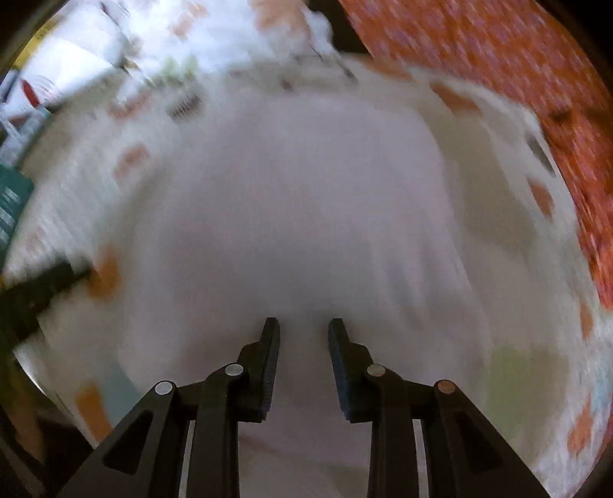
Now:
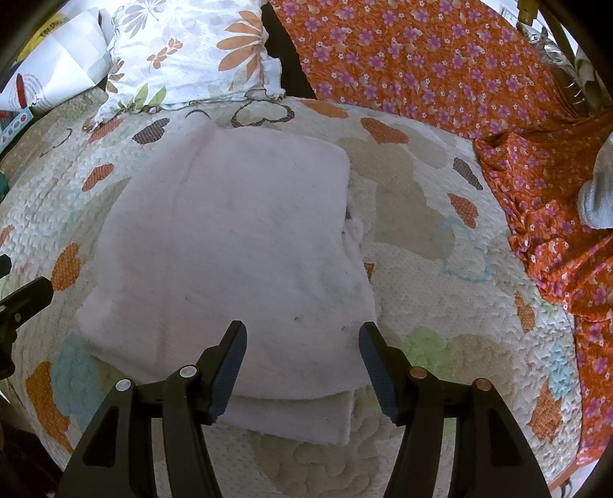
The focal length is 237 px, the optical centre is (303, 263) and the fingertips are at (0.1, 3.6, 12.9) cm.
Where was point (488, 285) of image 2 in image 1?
[561, 289]
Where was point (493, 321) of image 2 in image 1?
[561, 330]
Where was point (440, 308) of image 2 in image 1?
[519, 314]
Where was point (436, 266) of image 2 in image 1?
[518, 264]
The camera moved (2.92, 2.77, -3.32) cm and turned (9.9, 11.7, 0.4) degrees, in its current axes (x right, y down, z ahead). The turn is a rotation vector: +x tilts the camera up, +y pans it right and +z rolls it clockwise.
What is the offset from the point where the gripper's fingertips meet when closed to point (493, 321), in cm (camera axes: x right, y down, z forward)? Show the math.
In image 1: (561, 330)
Lens distortion: too large to triangulate
Estimated depth ≈ 19.2 cm
Right of the camera ≈ 21.0 cm
Down from the camera ≈ 6.4 cm
Offset = (right, down, depth) − fingertips = (21.0, 6.4, 19.2) − (0.1, 3.6, 12.9) = (20.9, 2.8, 6.3) cm
If I closed now, would that point be between the fingertips? no
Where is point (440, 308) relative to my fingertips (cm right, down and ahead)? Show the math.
In image 1: (519, 314)
Lens distortion: too large to triangulate
Estimated depth ≈ 19.3 cm
Right of the camera ≈ 12.9 cm
Down from the camera ≈ 4.2 cm
Offset = (right, down, depth) − fingertips = (12.9, 4.2, 19.3) − (0.1, 3.6, 12.9) = (12.8, 0.6, 6.4) cm
If I closed now, would that point be between the fingertips? no
